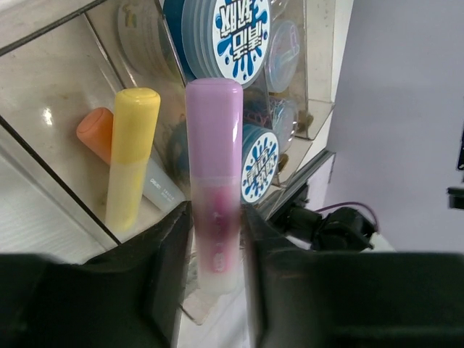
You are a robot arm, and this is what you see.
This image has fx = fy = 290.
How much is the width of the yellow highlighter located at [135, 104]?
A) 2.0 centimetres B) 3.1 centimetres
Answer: A)
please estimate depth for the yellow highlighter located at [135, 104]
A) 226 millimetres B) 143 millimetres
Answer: B)
